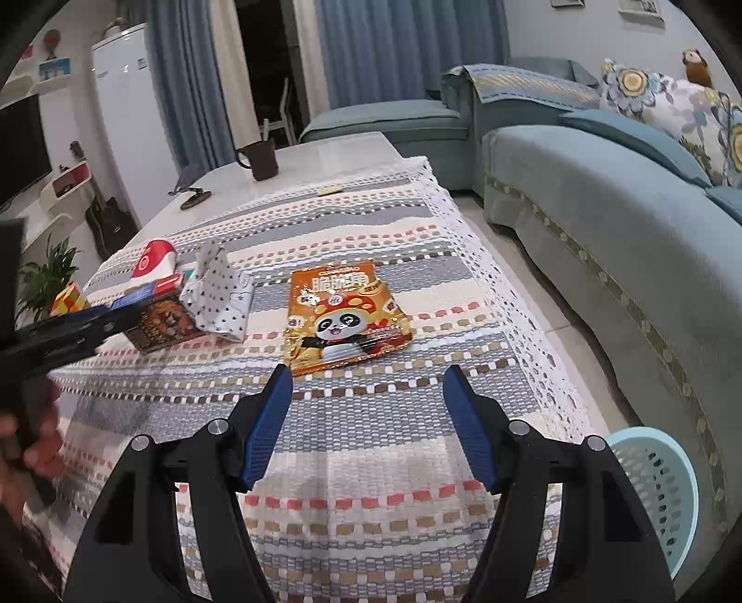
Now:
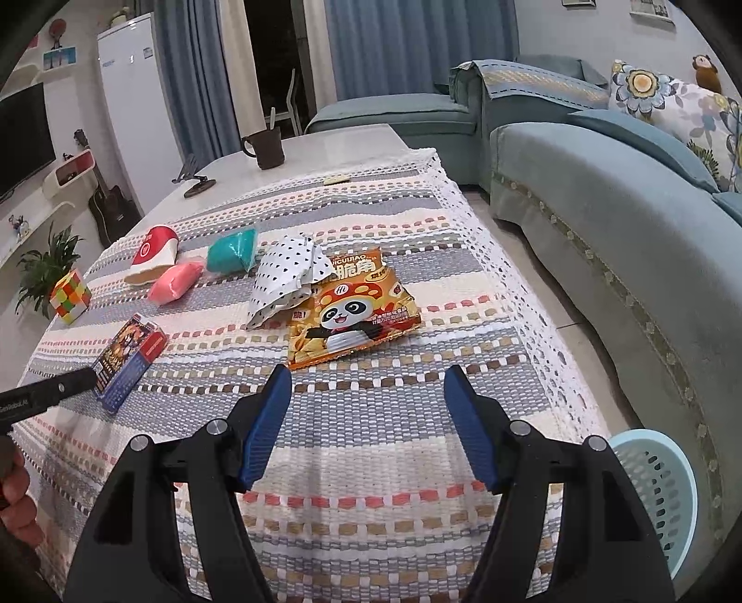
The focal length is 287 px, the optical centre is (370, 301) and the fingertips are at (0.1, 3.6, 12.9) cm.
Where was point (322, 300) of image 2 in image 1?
[316, 309]
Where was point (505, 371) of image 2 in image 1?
[494, 375]
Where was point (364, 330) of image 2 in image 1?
[359, 343]
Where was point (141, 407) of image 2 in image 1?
[144, 417]
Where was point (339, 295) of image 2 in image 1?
[333, 305]
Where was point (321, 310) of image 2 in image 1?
[316, 319]
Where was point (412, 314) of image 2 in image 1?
[405, 332]
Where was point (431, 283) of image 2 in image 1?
[422, 291]
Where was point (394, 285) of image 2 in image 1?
[387, 301]
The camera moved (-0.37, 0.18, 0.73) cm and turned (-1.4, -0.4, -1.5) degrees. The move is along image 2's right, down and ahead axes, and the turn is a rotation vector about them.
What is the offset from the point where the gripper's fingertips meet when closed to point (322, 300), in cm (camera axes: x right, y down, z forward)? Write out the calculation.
Same point in image 1: (316, 309)
Lens distortion: small
Corrected for the turn = (316, 309) rotated by (1.4, 0.4, 1.5) degrees = (318, 301)
Parallax in x = 318 − 322 = -4 px, too small to triangulate
Depth ≈ 20.6 cm
Right of the camera = (x − centre x) × depth / focal length = (322 − 370) × 20.6 / 287 = -3.4 cm
Down from the camera = (y − centre y) × depth / focal length = (300 − 301) × 20.6 / 287 = -0.1 cm
Offset = (right, down, depth) − fingertips = (-3.4, -0.1, 20.6) − (0.1, 3.6, 12.9) = (-3.5, -3.7, 7.7) cm
Would the fingertips close on that exact spot? no
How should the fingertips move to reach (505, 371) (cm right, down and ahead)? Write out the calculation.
Same point in image 1: (494, 375)
Lens distortion: too large to triangulate
Depth ≈ 15.2 cm
Right of the camera ≈ 8.0 cm
Down from the camera ≈ 4.1 cm
Offset = (right, down, depth) − fingertips = (8.0, 4.1, 15.2) − (0.1, 3.6, 12.9) = (7.9, 0.5, 2.3) cm
Would the fingertips close on that exact spot? no
